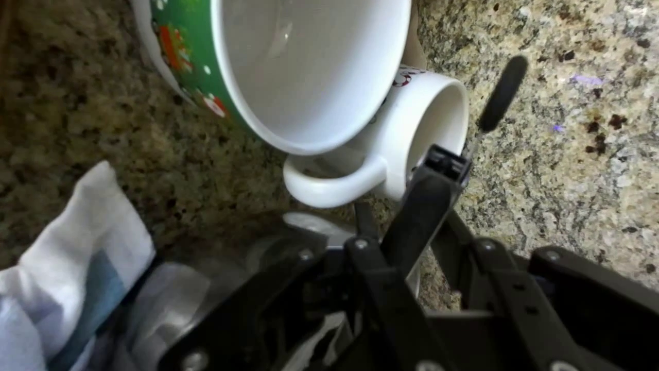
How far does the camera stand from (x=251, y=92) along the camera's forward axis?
0.214 m

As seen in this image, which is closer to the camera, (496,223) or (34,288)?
(34,288)

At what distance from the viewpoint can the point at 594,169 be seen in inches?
10.65

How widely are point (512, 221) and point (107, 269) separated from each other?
287 mm

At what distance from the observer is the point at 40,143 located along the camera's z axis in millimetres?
168

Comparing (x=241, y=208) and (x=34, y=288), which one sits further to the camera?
(x=241, y=208)

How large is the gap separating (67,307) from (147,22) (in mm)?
118

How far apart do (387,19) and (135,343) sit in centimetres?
20.1

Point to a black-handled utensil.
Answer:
[419,209]

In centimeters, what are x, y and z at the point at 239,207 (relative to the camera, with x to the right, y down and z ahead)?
(-6.6, 1.5, 26.8)

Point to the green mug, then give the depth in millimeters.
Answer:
[308, 72], 221 millimeters

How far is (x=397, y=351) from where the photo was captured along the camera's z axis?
0.072 metres

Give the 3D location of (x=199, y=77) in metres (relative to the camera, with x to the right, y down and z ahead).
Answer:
(-0.048, -0.040, 0.138)

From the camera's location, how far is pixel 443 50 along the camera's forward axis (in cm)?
32.2

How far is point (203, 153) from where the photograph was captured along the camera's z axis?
23.1cm

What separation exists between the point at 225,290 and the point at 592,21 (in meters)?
0.288

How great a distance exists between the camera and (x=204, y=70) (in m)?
0.131

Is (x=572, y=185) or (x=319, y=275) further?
(x=572, y=185)

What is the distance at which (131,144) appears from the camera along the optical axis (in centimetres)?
19.7
